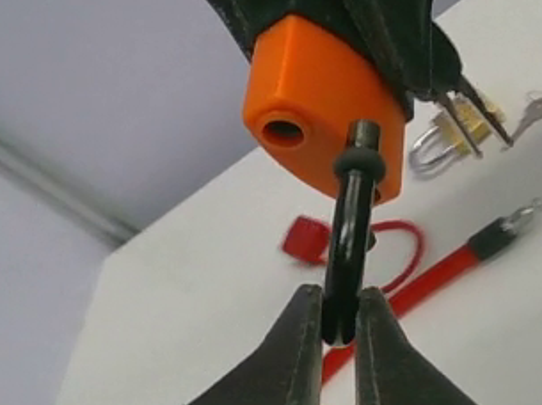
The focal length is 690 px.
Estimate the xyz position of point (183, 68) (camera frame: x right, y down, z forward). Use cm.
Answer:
(-9.0, -14.1, 74.8)

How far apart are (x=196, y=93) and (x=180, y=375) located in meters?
0.320

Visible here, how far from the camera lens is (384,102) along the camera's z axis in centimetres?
16.1

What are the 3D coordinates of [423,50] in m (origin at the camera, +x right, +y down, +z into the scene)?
(0.037, -0.037, 0.165)

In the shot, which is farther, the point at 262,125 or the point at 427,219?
the point at 427,219

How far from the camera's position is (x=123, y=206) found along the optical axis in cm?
89.2

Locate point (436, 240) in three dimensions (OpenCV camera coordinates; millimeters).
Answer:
(107, 25, 439)

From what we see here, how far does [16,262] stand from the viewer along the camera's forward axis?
78.9 cm

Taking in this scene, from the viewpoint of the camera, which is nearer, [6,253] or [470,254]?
[470,254]

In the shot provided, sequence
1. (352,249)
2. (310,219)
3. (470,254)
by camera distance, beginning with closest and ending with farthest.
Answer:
(352,249) < (470,254) < (310,219)

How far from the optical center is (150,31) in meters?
0.723

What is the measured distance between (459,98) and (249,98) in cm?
36.2

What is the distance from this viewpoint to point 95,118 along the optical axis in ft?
2.637

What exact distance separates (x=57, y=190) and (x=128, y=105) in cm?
15.3

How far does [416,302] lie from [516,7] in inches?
10.43

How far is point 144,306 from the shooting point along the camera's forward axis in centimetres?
71.2

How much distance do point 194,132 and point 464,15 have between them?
34.4 centimetres

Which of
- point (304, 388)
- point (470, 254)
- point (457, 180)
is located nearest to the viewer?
point (304, 388)

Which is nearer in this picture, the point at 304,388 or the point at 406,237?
the point at 304,388

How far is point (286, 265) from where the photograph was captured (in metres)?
0.559

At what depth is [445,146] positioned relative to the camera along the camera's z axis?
0.483 m

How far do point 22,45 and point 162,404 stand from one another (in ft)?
1.338

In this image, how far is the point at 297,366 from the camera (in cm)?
9.7
